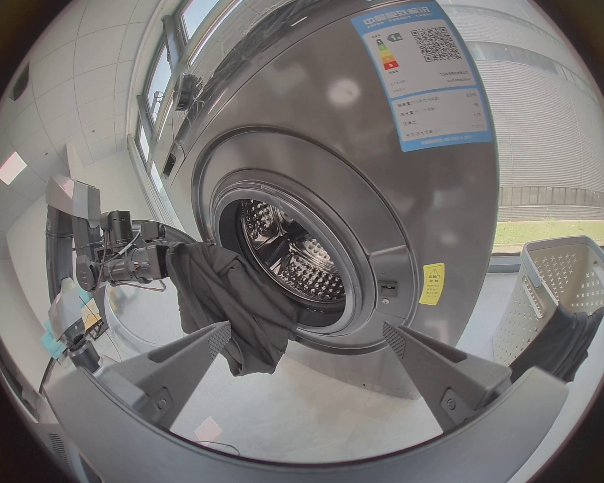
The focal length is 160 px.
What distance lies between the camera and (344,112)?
10.0cm

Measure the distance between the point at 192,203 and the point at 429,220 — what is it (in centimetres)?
40.8

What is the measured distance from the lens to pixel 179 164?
0.264 m

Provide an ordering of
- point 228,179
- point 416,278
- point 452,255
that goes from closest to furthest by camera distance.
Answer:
1. point 452,255
2. point 416,278
3. point 228,179

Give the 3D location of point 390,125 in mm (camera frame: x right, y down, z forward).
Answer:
(61, -80, 90)

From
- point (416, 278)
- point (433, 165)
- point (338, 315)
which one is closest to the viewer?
point (433, 165)

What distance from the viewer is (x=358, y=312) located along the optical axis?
8.47 inches

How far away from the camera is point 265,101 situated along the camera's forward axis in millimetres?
123

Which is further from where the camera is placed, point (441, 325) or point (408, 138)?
point (441, 325)

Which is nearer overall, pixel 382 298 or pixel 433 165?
pixel 433 165

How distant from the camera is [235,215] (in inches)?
13.13

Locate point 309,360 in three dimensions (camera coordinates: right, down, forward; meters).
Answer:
(0.023, 0.381, 0.454)

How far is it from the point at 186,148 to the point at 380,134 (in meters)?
0.294

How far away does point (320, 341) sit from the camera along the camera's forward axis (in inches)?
13.17

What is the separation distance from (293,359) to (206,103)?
770 mm

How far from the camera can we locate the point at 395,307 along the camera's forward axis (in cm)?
17.4

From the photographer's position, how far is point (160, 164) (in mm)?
315

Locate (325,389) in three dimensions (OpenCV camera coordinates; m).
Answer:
(0.077, 0.494, 0.430)

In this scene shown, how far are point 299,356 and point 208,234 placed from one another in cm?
47.4

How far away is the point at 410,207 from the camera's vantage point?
11.2 cm

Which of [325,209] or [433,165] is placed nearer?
[433,165]

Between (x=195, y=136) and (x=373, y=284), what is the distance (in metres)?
0.323

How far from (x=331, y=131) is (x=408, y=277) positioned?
0.497 feet
